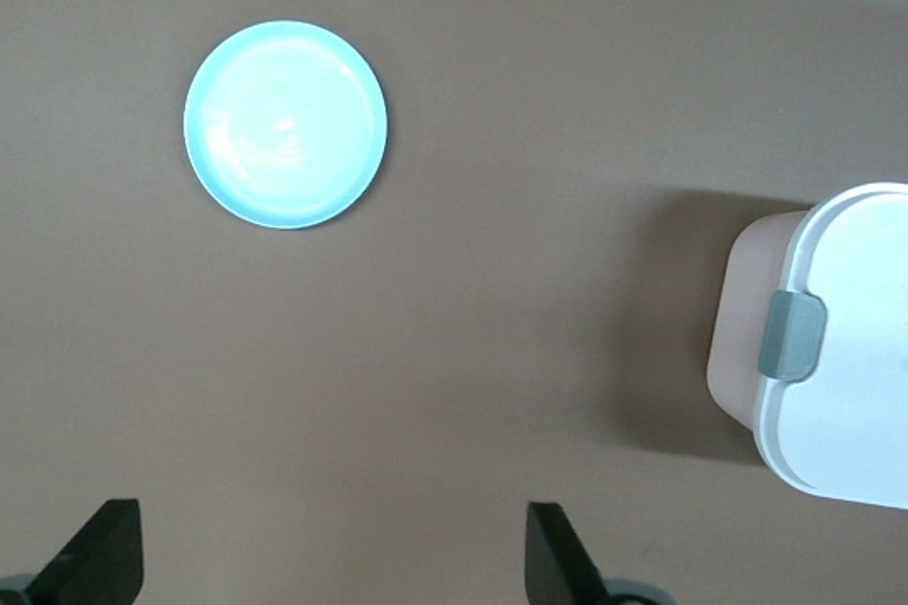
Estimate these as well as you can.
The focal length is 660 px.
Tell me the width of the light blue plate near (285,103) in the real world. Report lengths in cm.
~18.4cm
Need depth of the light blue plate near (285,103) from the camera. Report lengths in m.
~0.600m
